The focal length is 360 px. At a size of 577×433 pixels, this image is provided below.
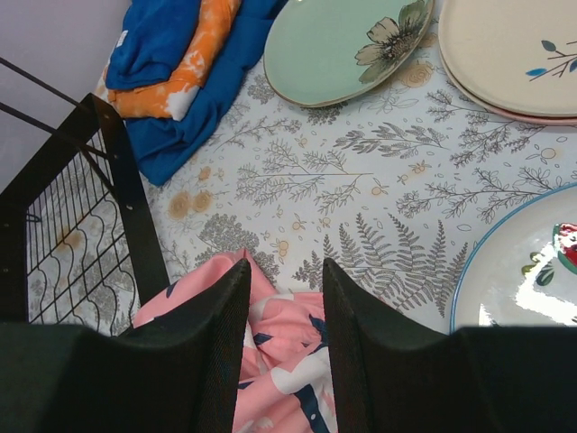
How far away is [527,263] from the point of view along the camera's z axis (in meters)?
0.238

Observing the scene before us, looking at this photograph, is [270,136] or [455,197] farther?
[270,136]

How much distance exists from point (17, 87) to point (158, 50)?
379 mm

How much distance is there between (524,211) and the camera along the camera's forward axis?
0.238 m

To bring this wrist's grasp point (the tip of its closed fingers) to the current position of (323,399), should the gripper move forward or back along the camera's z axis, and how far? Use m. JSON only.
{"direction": "forward", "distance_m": 0.101}

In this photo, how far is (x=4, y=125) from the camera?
63.6 cm

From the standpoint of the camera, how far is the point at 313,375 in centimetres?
23.3

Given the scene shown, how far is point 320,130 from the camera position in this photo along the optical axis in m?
0.385

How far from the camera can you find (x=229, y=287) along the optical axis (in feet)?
0.355

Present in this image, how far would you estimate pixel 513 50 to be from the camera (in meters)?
0.286

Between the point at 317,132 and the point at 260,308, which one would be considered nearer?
the point at 260,308

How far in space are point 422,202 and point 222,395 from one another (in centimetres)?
26.3

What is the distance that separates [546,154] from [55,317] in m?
0.656

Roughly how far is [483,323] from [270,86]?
353mm

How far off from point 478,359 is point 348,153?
338mm

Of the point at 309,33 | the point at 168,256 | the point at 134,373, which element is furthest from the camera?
the point at 168,256

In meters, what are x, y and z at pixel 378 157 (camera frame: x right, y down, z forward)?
(0.086, -0.061, 0.340)

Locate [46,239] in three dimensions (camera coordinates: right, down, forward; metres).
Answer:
(-0.436, 0.034, 0.630)

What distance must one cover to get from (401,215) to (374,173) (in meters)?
0.050

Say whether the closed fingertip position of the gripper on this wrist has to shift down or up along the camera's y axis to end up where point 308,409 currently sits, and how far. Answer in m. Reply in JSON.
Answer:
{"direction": "down", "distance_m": 0.113}

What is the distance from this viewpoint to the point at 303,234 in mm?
358

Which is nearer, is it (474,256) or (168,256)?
(474,256)

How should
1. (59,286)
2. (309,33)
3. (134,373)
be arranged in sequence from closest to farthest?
(134,373) → (309,33) → (59,286)

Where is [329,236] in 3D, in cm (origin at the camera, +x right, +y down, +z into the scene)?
(3.9, 1.6, 34.3)

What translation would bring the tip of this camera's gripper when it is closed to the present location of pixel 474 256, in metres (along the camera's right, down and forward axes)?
(0.131, 0.006, 0.096)

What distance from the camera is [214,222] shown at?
1.402 feet

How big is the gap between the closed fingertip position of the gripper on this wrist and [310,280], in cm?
19.6
